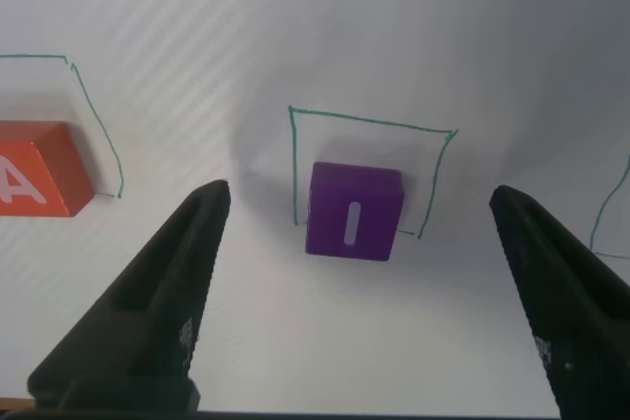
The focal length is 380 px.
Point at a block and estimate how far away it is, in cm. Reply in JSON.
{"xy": [20, 161], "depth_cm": 11.7}
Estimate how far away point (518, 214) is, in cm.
11.2
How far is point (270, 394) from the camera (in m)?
0.22
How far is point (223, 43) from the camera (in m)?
0.11
